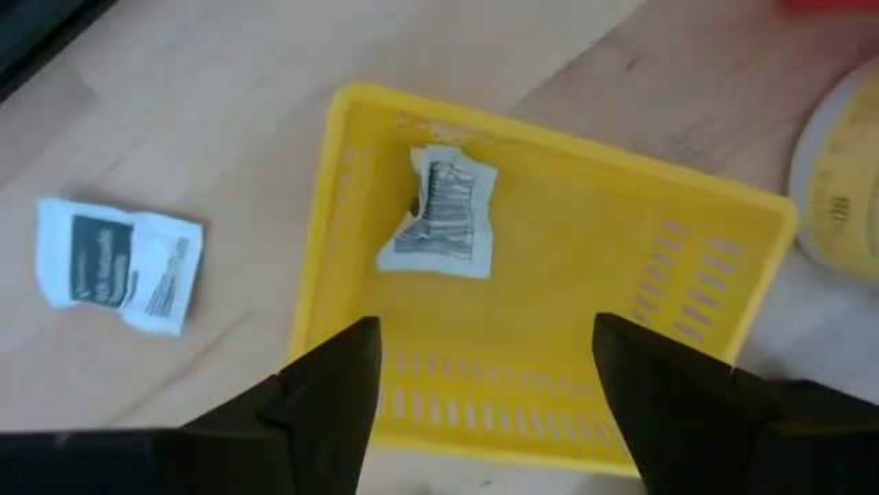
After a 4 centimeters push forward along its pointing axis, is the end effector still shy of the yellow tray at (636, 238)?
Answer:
Yes.
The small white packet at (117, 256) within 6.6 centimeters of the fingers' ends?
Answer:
No.
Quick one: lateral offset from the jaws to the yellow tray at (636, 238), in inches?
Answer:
3.0 inches right or so.
